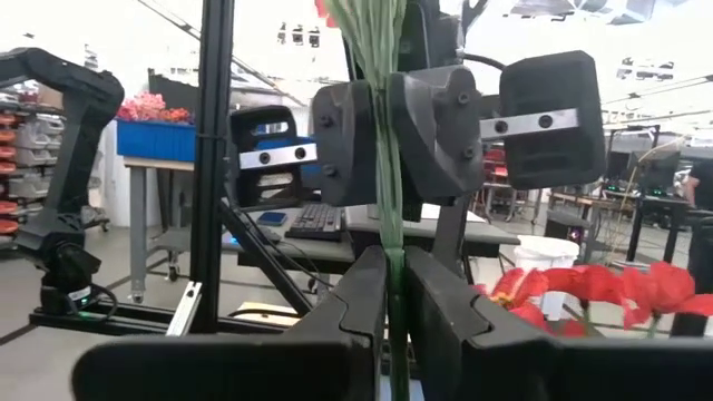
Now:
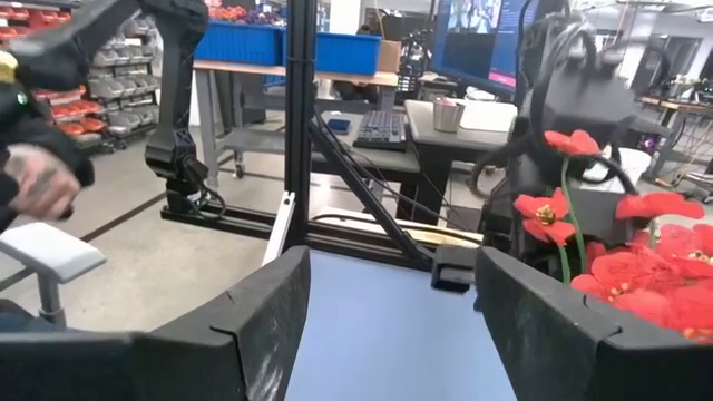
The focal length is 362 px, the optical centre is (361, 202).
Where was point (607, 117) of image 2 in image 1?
moved
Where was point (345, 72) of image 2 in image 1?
hidden
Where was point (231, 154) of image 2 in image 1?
[165, 255]
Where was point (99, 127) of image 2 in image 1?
[11, 229]
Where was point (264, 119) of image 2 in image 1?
hidden
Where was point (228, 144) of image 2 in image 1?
[162, 244]
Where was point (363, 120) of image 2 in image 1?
[300, 213]
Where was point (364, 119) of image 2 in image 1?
[302, 212]
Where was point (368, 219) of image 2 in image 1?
[293, 314]
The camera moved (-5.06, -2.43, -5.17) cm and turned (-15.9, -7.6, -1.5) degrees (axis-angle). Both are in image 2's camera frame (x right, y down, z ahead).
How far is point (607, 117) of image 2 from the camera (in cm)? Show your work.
Same point in image 1: it moved, so can't triangulate
Estimated depth ≈ 24.1 cm
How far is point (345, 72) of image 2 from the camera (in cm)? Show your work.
Same point in image 1: hidden, so can't triangulate
Estimated depth ≈ 206.1 cm
